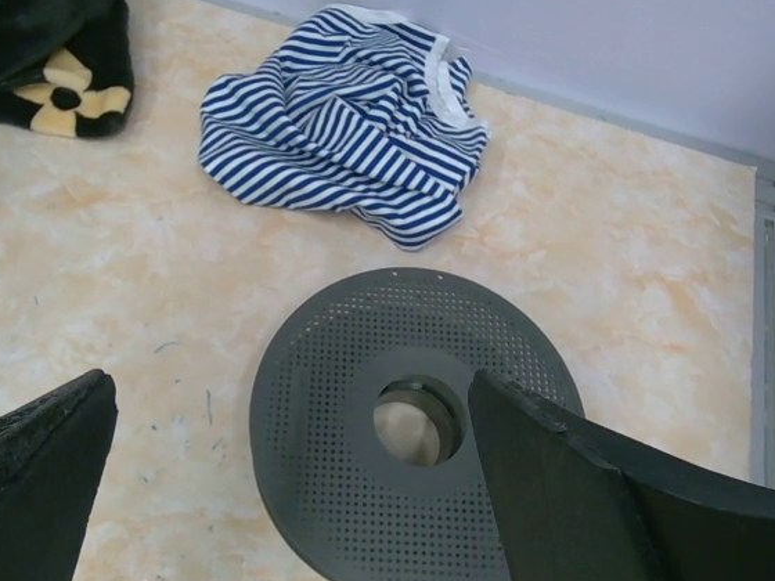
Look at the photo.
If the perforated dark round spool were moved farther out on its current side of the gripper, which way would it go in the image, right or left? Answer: right
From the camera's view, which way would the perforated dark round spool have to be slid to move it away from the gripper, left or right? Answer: right
